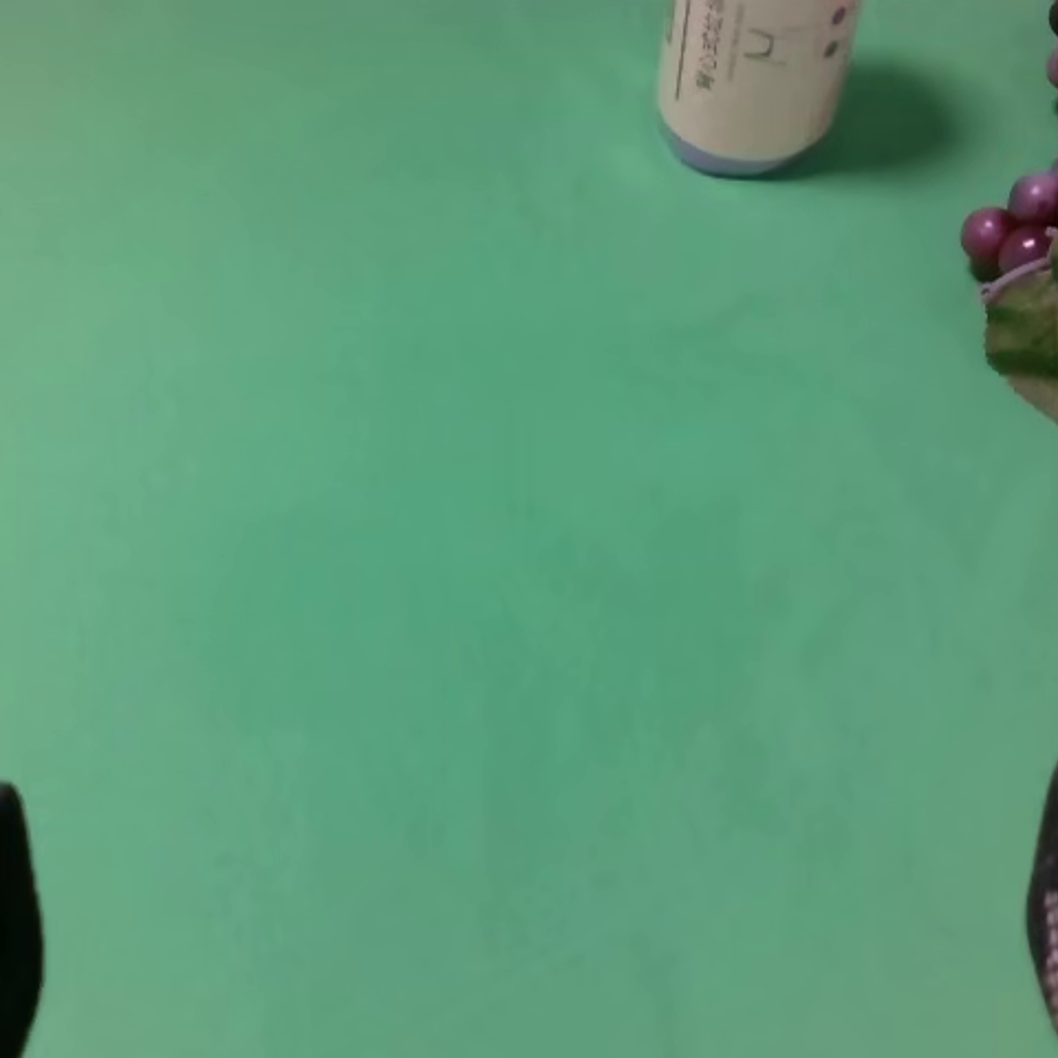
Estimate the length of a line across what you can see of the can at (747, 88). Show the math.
Physical size ≈ 5.9 cm
Edges: (657, 88), (840, 88)
Size in the image = 840 − 657 = 183 px
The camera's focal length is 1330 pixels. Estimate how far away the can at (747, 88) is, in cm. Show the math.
Distance from the camera = focal length × physical size ÷ size in the image = 1330 × 5.9 ÷ 183 = 42.9 cm
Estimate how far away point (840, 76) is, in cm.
42.5
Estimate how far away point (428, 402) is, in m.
0.41
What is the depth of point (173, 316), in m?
0.43
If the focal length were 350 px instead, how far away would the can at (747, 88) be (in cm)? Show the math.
Distance from the camera = focal length × physical size ÷ size in the image = 350 × 5.9 ÷ 183 = 11.3 cm
